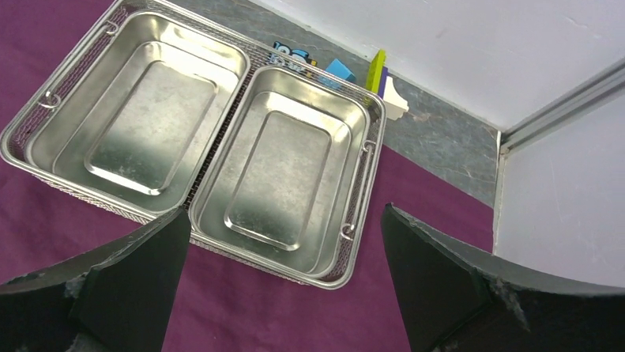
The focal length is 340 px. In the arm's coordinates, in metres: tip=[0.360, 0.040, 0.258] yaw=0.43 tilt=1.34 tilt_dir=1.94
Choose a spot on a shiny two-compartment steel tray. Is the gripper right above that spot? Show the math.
Shiny two-compartment steel tray: pixel (165, 123)
Where the gripper would land: (228, 288)
Gap right in the image ≈ -0.092 m
Gap up in the image ≈ 0.191 m
Image right, in the arm's axes = (cos(yaw), sin(yaw)) = (cos(0.43), sin(0.43)) = (0.909, 0.417)
Image up, in the arm's axes = (-sin(yaw), cos(yaw)) = (-0.417, 0.909)
Move = gap right × image right + gap up × image up = -0.092 × (0.909, 0.417) + 0.191 × (-0.417, 0.909) = (-0.163, 0.135) m
New position = tip + move = (0.360, 0.040) + (-0.163, 0.135) = (0.197, 0.175) m
Length of the move = √((-0.163)² + 0.135²) = 0.212 m
Lined up (within 0.02 m)? 0.212 ≥ 0.02, so no
